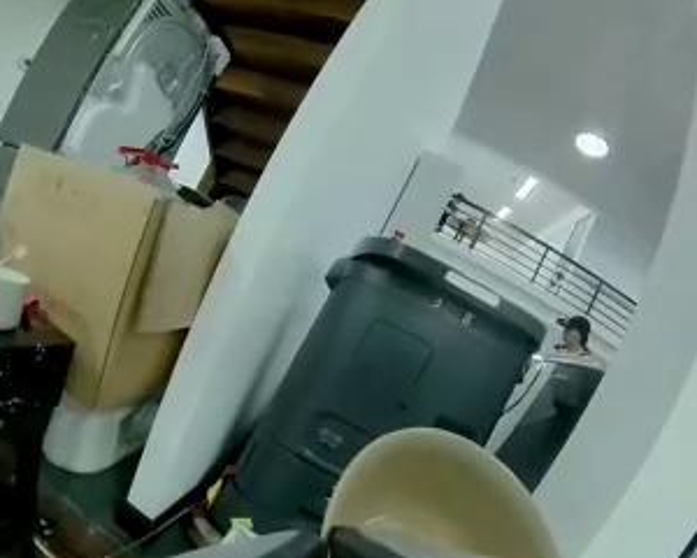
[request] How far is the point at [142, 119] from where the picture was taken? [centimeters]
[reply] 124.5 centimeters.
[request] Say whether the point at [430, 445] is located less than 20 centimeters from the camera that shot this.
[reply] Yep.
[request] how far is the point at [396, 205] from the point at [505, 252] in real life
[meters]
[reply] 3.907 meters.
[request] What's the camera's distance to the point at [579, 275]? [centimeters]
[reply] 518.3 centimeters.
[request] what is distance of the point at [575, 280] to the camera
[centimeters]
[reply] 521.6 centimeters.
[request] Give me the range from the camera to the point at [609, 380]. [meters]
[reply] 0.619 meters.
